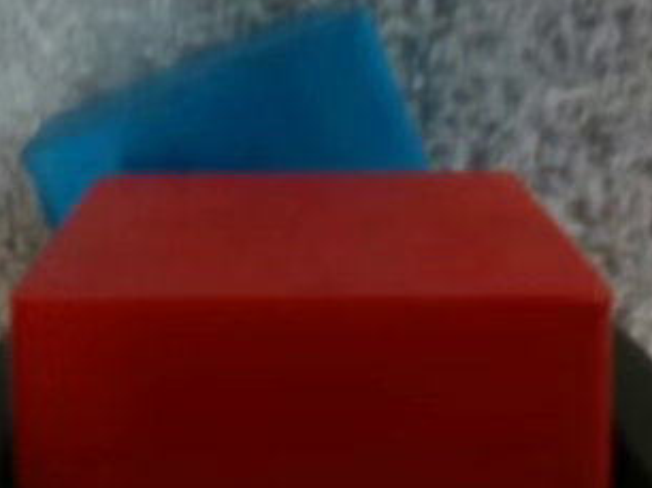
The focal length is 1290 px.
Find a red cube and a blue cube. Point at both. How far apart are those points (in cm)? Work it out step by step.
Red cube: at (314, 356), depth: about 8.2 cm
Blue cube: at (229, 109), depth: about 13.0 cm
Offset across the image: about 1.5 cm
Depth offset = 13.0 - 8.2 = 4.8 cm
Distance = sqrt(offset across the image^2 + depth offset^2) = sqrt(1.5^2 + 4.8^2) = 5.0 cm
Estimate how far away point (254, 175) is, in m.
0.119
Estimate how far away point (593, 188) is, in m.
0.170
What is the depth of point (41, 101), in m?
0.165
